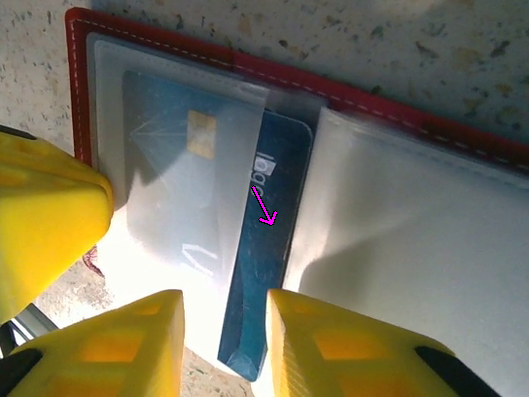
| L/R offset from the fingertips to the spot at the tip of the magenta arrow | 11 mm to the right |
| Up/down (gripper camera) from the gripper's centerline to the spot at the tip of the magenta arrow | up |
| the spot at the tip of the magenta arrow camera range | 91 mm |
